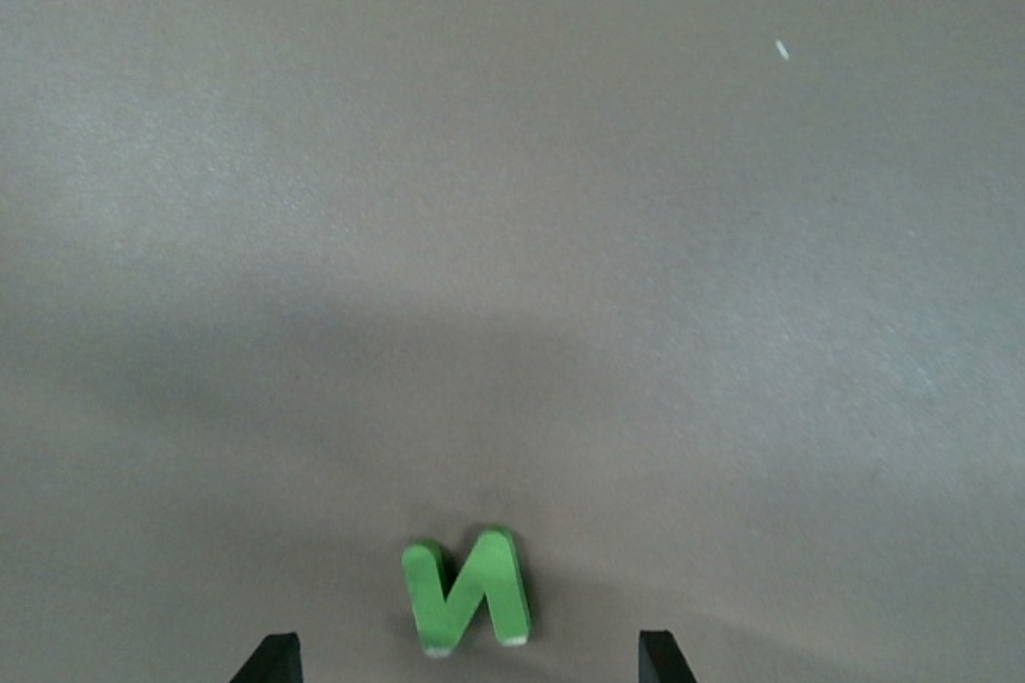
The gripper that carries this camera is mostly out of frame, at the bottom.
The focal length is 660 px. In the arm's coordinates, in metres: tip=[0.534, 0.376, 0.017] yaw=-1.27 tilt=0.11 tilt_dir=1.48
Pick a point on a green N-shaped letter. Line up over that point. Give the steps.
Green N-shaped letter: pixel (492, 569)
Spot straight below the gripper: (481, 618)
Offset right in the picture: about 0.004 m
Offset up in the picture: about 0.017 m
Picture right, in the arm's axes = (cos(yaw), sin(yaw)) = (cos(-1.27), sin(-1.27)) = (0.296, -0.955)
Picture up, in the arm's axes = (-sin(yaw), cos(yaw)) = (0.955, 0.296)
Move = offset right * picture right + offset up * picture up = 0.004 * (0.296, -0.955) + 0.017 * (0.955, 0.296) = (0.017, 0.001) m
Goal = tip + move = (0.534, 0.376) + (0.017, 0.001) = (0.551, 0.377) m
Distance to move = sqrt(0.017^2 + 0.001^2) = 0.017 m
Lined up before moving (within 0.02 m)? 0.017 < 0.02, so yes
